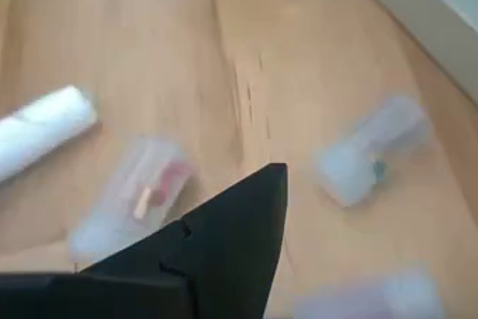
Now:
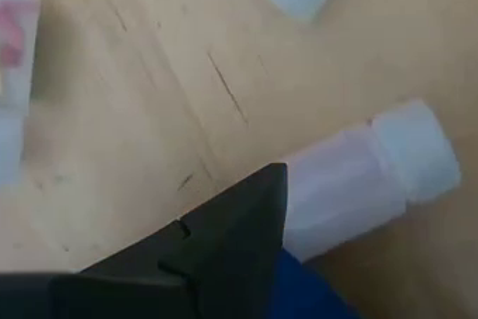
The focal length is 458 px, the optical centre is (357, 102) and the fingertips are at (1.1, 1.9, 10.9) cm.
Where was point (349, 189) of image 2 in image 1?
out of view
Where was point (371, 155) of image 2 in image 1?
[384, 301]
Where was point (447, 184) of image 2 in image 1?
out of view
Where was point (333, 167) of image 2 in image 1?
[354, 304]
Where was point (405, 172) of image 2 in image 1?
out of view
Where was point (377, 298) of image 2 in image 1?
out of view
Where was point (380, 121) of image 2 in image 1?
[392, 278]
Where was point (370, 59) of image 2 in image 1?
[389, 240]
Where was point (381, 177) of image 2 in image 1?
out of view
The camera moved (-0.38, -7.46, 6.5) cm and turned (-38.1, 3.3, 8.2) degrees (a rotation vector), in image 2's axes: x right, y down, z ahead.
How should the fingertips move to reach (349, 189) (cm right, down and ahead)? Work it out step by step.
Same point in image 1: out of view, so can't triangulate
Estimated depth ~ 14.4 cm
Right of the camera = (x - centre x) * depth / focal length = (349 - 357) * 14.4 / 458 = -0.3 cm
Down from the camera = (y - centre y) * depth / focal length = (189 - 102) * 14.4 / 458 = 2.7 cm
Offset = (right, down, depth) - fingertips = (-0.3, 2.7, 14.4) - (1.1, 1.9, 10.9) = (-1.4, 0.8, 3.5) cm
Between the fingers? no
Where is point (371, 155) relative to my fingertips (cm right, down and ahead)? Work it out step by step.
Same point in image 1: (384, 301)
Lens distortion: small
With the camera's turn undone = (384, 301) rotated by (38.1, -3.3, -8.2) degrees = (361, -20)
Parallax in y = -20 - 155 = -175 px
Pixels from centre = -20 - 102 = -122 px
Depth = (focal length * move down - pixels from centre * move ahead) / parallax = (458 * (-7.46) - (-122) * 6.5) / (-175) = (-3416.68 - (-793)) / (-175) = -2623.68 / (-175) = 15.0 cm
Right of the camera = (x - centre x) * depth / focal length = (371 - 357) * 15.0 / 458 = 0.5 cm
Down from the camera = (y - centre y) * depth / focal length = (155 - 102) * 15.0 / 458 = 1.7 cm
Offset = (right, down, depth) - fingertips = (0.5, 1.7, 15.0) - (1.1, 1.9, 10.9) = (-0.6, -0.2, 4.1) cm
Between the fingers? no
